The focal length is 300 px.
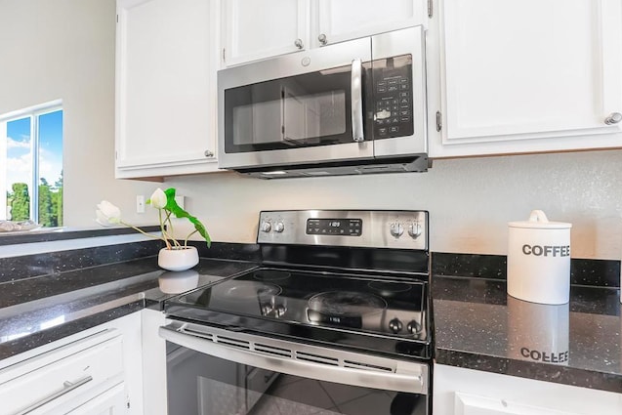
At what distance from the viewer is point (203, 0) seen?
127cm

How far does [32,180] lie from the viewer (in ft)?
8.24

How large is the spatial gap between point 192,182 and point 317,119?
0.95 metres

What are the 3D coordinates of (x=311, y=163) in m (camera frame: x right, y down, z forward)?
(0.00, -0.16, 1.08)

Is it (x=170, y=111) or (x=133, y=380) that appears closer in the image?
(x=133, y=380)

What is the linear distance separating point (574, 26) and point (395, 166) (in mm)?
609

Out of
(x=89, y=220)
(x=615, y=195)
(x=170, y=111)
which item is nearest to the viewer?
(x=615, y=195)

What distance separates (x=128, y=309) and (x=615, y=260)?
1.57 meters

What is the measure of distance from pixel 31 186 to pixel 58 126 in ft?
2.10

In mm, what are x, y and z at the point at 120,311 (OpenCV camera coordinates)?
(-541, 297, 854)

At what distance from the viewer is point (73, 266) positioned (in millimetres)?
1285

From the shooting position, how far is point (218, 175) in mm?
1592

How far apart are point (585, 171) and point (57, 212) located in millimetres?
3117

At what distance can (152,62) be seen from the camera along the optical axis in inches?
54.0

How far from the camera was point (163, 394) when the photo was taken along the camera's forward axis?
2.97 feet

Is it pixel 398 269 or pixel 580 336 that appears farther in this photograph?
pixel 398 269

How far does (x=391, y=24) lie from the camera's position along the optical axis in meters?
0.98

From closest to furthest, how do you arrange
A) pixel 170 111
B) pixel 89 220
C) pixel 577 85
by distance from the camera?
pixel 577 85, pixel 170 111, pixel 89 220

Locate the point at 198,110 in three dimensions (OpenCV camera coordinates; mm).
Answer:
(-477, -411, 1275)

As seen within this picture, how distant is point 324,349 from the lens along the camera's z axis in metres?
0.71

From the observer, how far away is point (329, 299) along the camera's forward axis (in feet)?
3.14

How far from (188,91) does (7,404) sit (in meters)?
1.14

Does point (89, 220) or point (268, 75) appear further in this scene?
point (89, 220)
